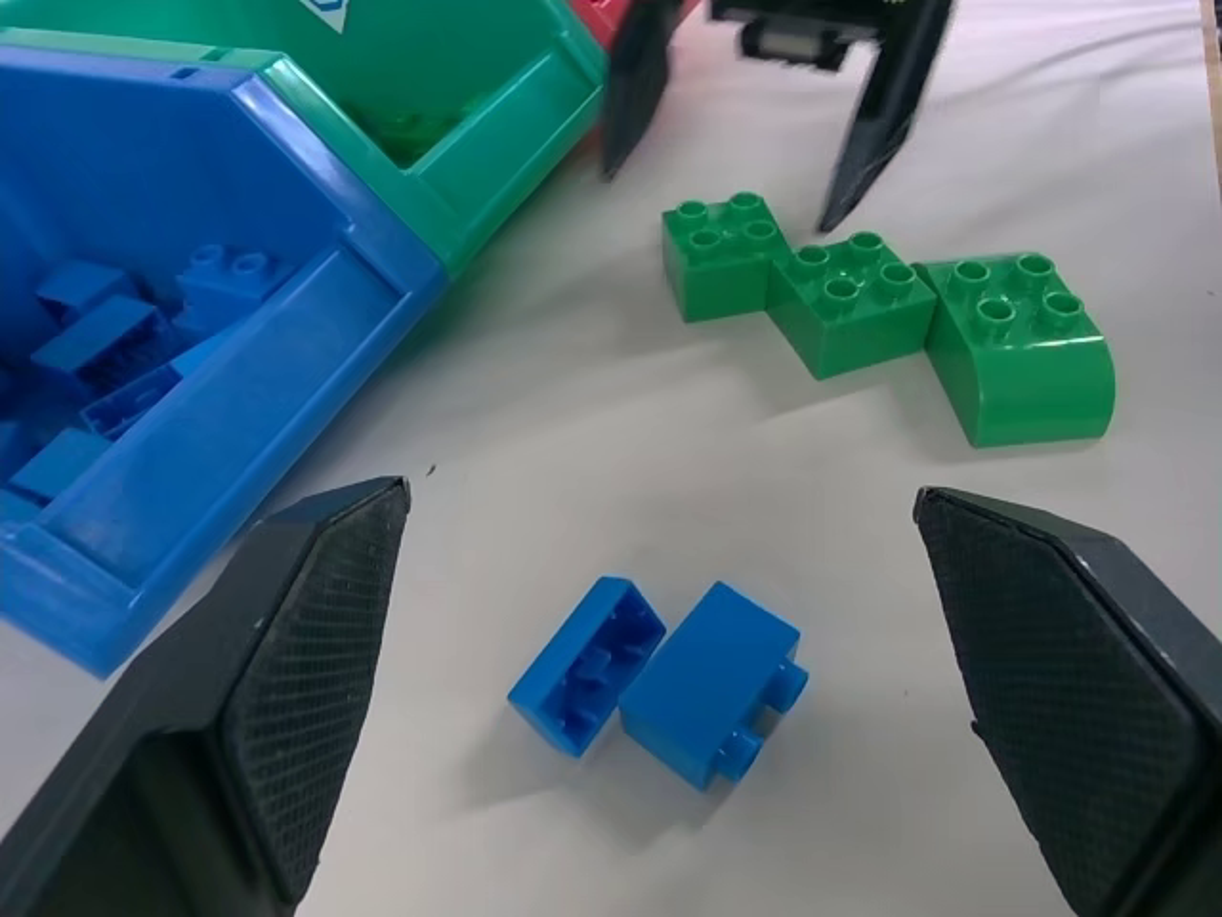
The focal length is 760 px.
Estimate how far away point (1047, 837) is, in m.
0.07
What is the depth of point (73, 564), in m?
0.14
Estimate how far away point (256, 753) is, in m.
0.06
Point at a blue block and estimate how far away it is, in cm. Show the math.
Location: (728, 667)
Edge pixels: (662, 761), (774, 616)
Apparent size = √((774 − 662)² + (761 − 616)²) = 183 px
Actual size ≈ 3.3 cm
Depth = focal length × actual size ÷ apparent size = 760 × 3.3 ÷ 183 = 13.7 cm
